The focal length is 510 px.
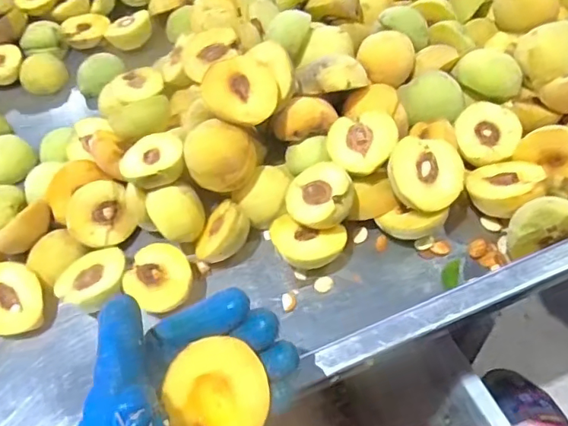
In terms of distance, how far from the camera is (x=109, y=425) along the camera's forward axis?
0.230m

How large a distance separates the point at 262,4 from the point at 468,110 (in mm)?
248

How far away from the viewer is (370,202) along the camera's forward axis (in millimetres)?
435

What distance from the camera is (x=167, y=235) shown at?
0.432 m

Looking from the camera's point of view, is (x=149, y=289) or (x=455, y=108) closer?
(x=149, y=289)

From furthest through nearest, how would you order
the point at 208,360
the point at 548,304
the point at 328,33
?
the point at 548,304 > the point at 328,33 > the point at 208,360

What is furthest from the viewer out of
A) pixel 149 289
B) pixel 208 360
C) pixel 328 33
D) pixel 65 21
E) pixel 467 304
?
pixel 65 21

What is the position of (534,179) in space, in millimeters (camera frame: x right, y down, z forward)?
(203, -27, 428)

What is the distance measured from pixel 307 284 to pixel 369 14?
0.319 meters

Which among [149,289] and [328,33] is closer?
[149,289]

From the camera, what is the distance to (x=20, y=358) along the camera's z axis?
0.413m

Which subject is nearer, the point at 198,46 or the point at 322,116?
the point at 322,116

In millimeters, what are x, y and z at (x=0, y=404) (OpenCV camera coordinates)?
(-224, 151, 393)

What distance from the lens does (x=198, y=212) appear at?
441 millimetres

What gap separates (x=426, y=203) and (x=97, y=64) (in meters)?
0.425

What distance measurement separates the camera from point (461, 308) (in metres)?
0.351

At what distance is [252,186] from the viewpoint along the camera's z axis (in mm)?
434

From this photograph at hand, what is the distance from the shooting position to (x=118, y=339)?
252mm

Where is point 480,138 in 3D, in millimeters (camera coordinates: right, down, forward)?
(175, -67, 469)

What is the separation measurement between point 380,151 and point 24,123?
1.374 ft

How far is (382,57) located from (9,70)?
1.507 feet

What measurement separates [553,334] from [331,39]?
58.9cm

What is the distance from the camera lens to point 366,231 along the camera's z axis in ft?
1.475
